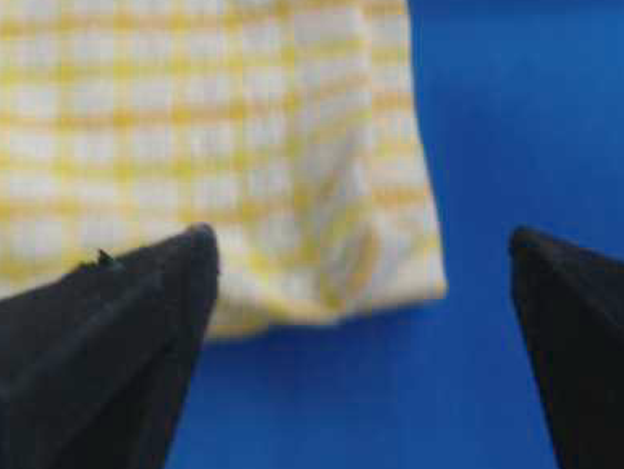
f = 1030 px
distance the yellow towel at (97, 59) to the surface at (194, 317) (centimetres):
12.8
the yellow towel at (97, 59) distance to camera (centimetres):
26.1
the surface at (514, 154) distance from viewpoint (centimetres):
25.8
